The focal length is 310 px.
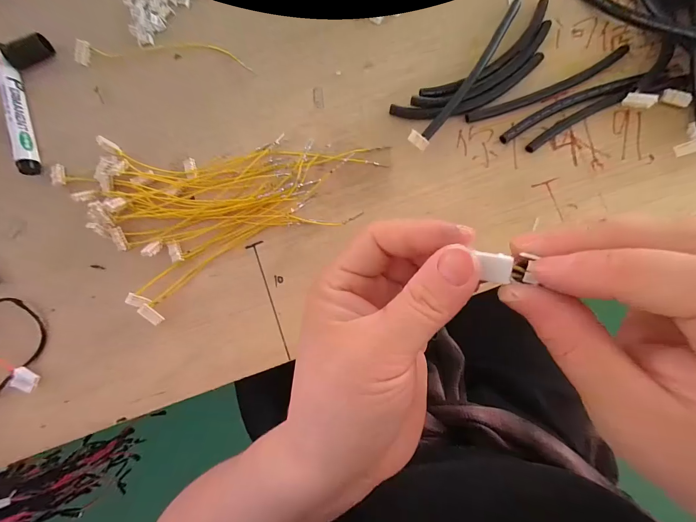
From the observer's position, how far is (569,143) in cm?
25.5

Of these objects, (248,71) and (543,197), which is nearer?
(543,197)

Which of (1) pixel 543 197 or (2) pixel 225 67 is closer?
(1) pixel 543 197

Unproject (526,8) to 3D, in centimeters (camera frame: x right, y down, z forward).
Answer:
(15.0, -21.3, 26.0)

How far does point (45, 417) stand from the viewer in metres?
0.263

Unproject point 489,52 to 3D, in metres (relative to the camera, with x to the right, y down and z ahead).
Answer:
(0.117, -0.171, 0.253)

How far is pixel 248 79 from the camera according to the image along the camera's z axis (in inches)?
10.93

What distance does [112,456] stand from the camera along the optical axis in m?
0.388

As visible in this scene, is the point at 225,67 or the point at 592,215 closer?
the point at 592,215

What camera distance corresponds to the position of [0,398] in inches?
10.22

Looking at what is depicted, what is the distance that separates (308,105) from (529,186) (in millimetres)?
200

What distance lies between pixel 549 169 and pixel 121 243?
36.5 centimetres

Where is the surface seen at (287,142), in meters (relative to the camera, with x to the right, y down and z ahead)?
(-0.053, -0.103, 0.268)

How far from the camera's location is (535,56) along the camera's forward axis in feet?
0.847

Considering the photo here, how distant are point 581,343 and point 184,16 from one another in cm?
38.8

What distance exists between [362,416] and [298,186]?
0.650ft

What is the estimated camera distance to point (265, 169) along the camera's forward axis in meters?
0.263

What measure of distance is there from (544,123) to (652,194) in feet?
0.332

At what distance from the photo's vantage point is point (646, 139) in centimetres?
25.1

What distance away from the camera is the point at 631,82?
245mm

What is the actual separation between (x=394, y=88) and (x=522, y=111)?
0.361 feet
